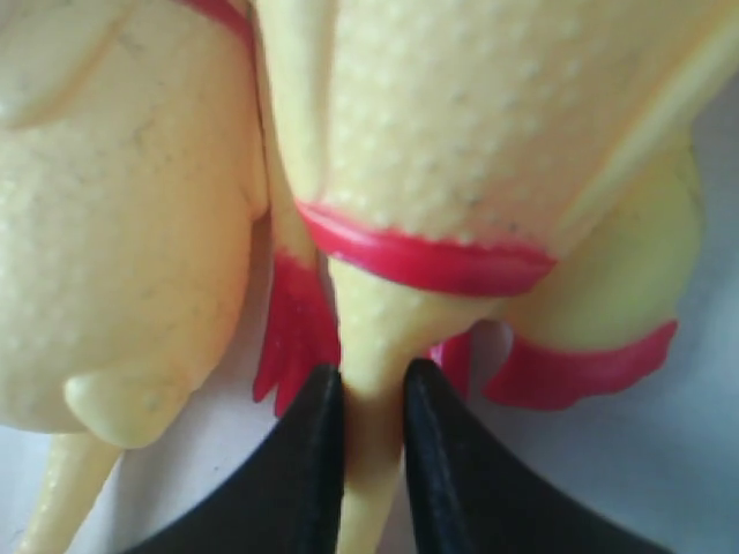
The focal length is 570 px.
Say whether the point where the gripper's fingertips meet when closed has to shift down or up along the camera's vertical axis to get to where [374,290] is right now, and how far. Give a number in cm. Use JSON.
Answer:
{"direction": "up", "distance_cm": 2.8}

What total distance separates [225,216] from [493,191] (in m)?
0.09

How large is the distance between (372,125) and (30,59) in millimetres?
88

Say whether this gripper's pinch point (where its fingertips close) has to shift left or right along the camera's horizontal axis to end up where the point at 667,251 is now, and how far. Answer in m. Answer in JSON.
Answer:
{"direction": "right", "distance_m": 0.061}

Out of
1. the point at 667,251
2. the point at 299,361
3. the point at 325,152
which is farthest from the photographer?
the point at 299,361

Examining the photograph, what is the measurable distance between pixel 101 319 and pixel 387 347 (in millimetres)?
72

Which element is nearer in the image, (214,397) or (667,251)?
(667,251)

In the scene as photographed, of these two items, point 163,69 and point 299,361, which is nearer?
point 163,69

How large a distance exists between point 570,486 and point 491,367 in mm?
36

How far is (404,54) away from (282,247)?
0.12m

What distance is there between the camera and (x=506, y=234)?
8.7 cm

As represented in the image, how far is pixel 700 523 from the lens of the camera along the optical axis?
0.14m

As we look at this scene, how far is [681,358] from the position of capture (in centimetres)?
14.6

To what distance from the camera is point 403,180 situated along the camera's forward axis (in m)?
0.08

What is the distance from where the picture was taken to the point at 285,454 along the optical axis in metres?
0.08

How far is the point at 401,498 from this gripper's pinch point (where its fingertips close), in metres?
0.06

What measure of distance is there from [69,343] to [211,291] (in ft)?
0.12

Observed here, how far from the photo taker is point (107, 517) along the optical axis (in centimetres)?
20.2

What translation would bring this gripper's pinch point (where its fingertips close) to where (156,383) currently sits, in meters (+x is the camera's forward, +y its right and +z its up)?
(0.022, -0.054, 0.002)

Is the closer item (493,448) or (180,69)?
(493,448)

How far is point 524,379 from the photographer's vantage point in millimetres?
139

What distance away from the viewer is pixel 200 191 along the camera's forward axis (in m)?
0.15

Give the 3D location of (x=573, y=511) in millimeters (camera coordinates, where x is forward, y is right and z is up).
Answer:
(66, 24, -30)

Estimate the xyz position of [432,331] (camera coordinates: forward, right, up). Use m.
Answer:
(0.097, 0.011, -0.013)

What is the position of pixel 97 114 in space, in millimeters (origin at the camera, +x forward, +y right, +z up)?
(129, -61, 31)

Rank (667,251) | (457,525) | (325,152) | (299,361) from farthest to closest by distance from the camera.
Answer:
(299,361) → (667,251) → (325,152) → (457,525)

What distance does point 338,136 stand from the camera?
0.273 ft
